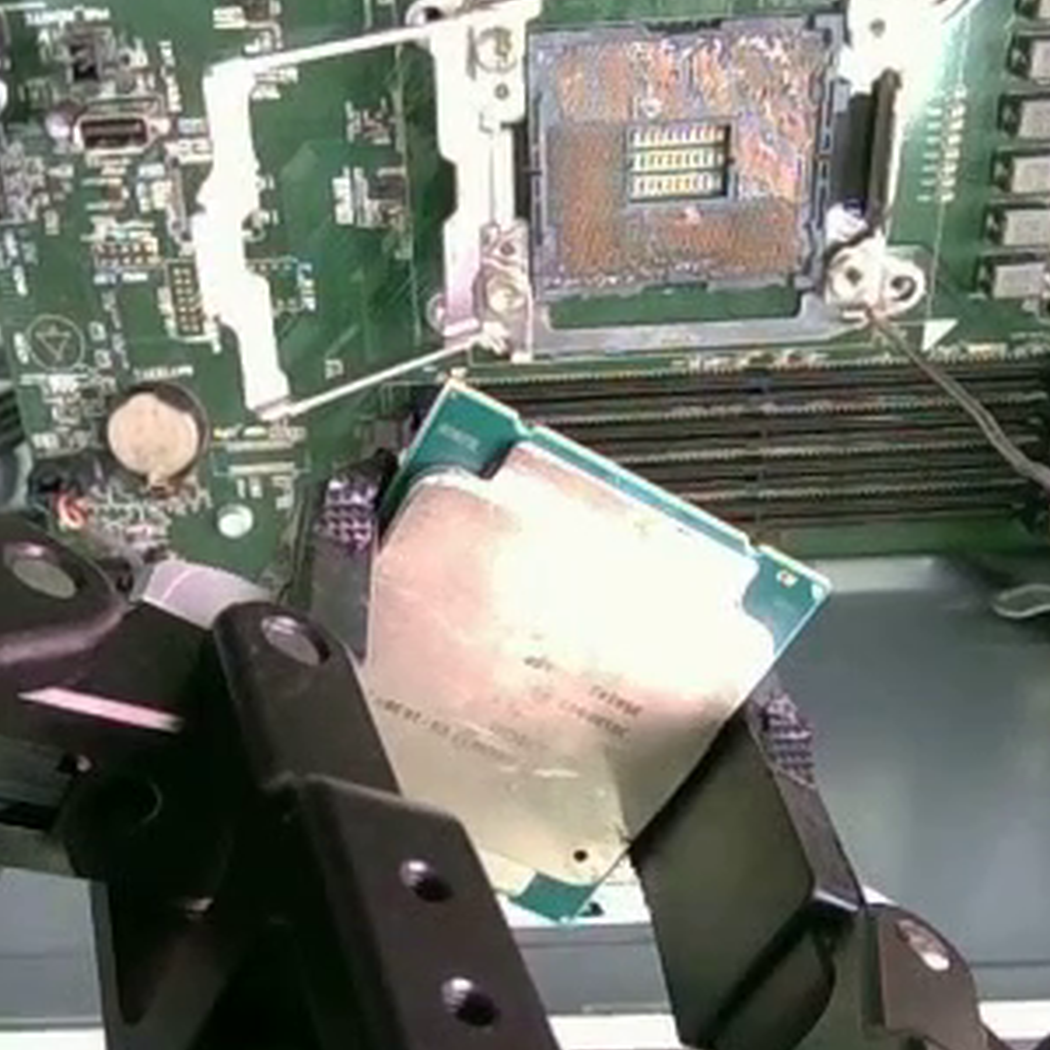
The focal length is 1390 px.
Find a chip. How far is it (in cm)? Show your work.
Position in the image: (561, 677)
Edge pixels: (369, 569), (702, 755)
Size in pixels = √((702 - 369)² + (755 - 569)²) = 381 px
Actual size ≈ 4.2 cm
Depth = focal length · actual size / size in pixels = 1390 · 4.2 / 381 = 15.3 cm
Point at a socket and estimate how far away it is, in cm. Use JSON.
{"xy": [691, 173], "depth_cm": 27.2}
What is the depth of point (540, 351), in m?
0.29
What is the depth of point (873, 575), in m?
0.32
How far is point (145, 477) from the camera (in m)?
0.31
